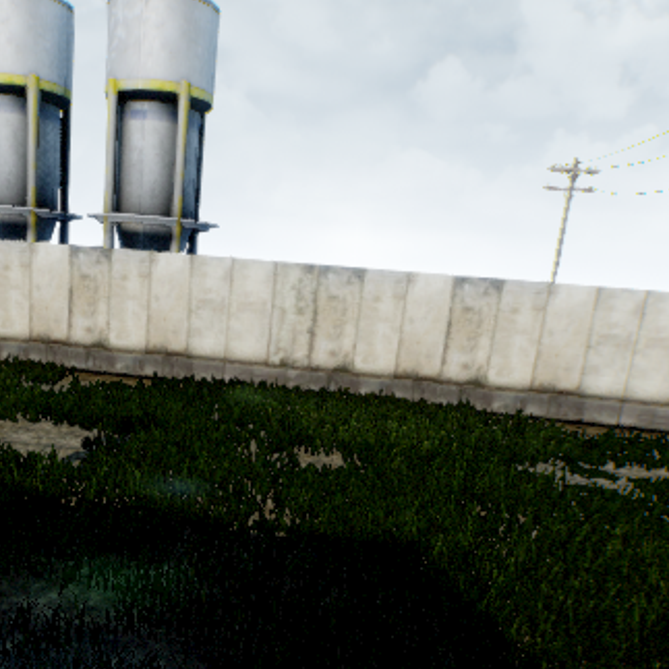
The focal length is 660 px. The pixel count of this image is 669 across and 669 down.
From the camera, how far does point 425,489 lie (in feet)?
37.0

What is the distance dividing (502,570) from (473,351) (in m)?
12.4

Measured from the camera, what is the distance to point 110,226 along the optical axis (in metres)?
25.1

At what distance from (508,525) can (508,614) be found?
271 centimetres

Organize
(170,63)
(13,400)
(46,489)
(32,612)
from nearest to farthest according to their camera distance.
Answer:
(32,612) < (46,489) < (13,400) < (170,63)

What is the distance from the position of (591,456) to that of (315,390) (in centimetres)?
717

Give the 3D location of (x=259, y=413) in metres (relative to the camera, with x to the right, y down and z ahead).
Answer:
(-1.71, 1.81, 15.14)

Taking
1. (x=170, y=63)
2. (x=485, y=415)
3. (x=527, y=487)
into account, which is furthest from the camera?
(x=170, y=63)

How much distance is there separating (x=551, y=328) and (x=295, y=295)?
7.01 metres

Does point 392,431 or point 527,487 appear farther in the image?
point 392,431

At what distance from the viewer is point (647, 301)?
1945 cm

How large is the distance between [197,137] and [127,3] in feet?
16.3

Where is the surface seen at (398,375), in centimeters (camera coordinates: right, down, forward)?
(177, 124, 1954)

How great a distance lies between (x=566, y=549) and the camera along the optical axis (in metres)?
8.62

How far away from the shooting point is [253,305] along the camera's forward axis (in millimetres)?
19335

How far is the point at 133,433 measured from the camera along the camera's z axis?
11.7 meters

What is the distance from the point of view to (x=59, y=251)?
62.8 ft

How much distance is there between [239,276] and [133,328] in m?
3.52

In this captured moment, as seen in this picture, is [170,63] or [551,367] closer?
[551,367]

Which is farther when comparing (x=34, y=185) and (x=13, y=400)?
(x=34, y=185)

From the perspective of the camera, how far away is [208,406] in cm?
1435

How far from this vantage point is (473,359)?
64.1ft

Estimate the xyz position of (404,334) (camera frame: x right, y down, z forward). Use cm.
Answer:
(190, 7, 1945)
